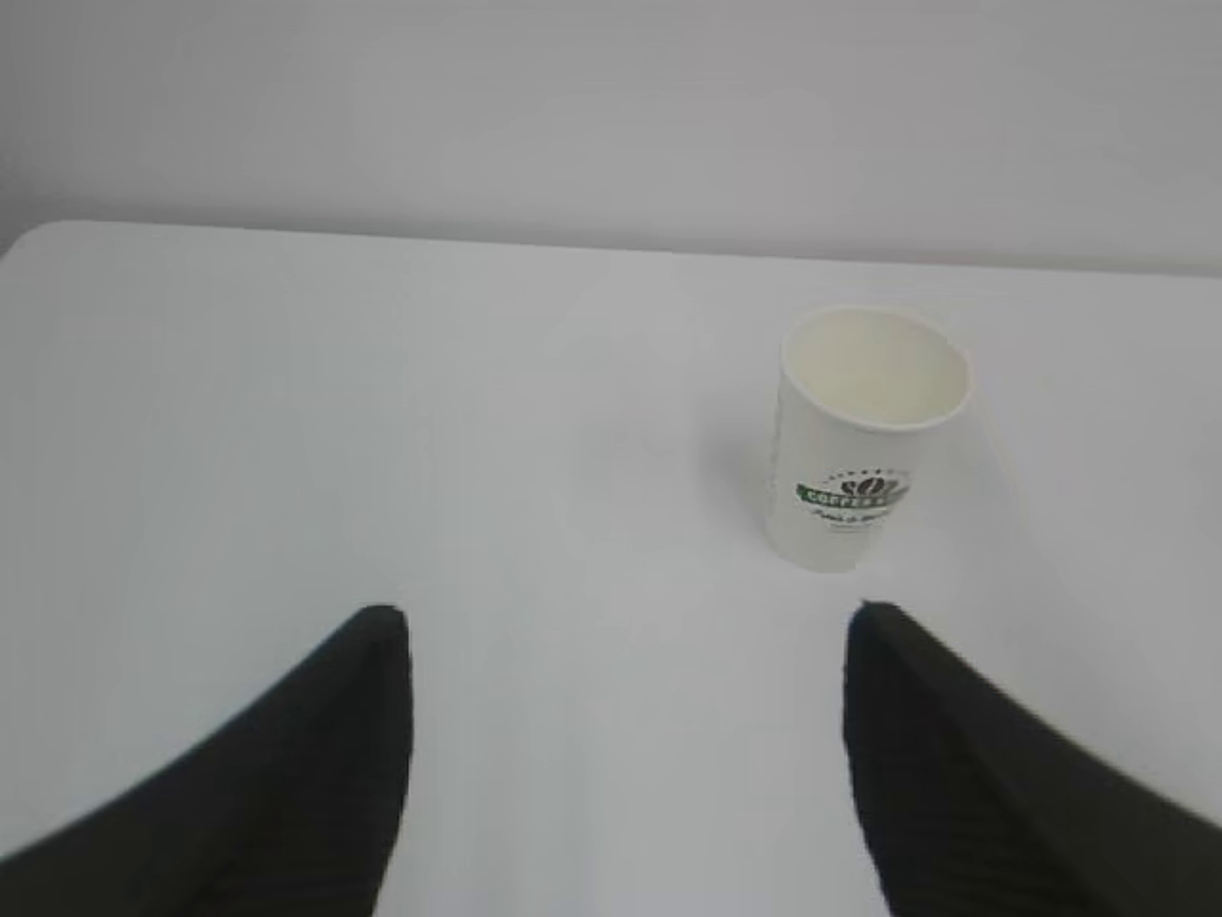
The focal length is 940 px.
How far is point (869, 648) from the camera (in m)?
0.108
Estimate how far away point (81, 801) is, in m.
0.374
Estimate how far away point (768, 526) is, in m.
0.500
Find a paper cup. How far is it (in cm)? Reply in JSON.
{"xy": [871, 381], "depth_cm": 47.5}
